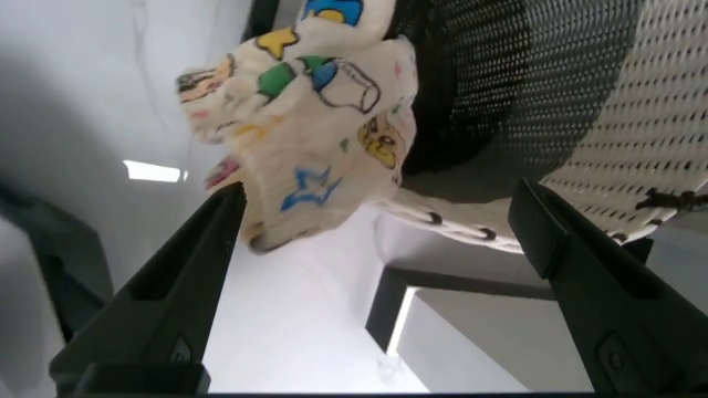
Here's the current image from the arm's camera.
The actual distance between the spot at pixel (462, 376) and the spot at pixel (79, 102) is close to 67.0 cm.
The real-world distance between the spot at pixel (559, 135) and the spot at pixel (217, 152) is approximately 49.0 cm.
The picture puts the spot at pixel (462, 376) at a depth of 52.8 cm.
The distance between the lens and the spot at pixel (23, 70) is 45.7 cm.
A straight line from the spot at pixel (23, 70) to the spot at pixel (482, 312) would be 78.5 cm long.
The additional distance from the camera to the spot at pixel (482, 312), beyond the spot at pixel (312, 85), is 50.1 cm.
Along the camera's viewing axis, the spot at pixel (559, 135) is 46.0 cm out.
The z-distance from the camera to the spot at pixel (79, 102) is 48.7 cm.
